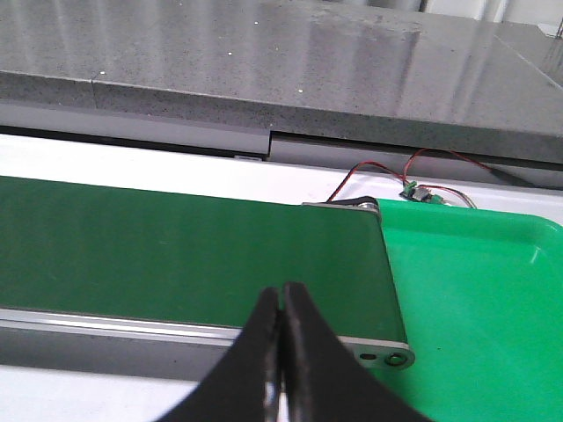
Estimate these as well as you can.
**From this vantage point, how far off is the surface at (378,229) (cm)?**
Approximately 40.7 cm

**Quick one: the surface at (166,410) or the surface at (215,179), which is farther out from the camera?**
The surface at (215,179)

**How much distance separates the camera from the surface at (544,135) (cm)?**
Approximately 55.7 cm

**Guess how far the surface at (514,349) is from the lens. (Unit: cm)**
Approximately 38.9 cm

**From where this photo was taken, how far away is the surface at (101,153) (cm)?**
Approximately 58.2 cm

**Depth estimate for the surface at (415,249), please. (Unit: cm)**
Approximately 49.0 cm

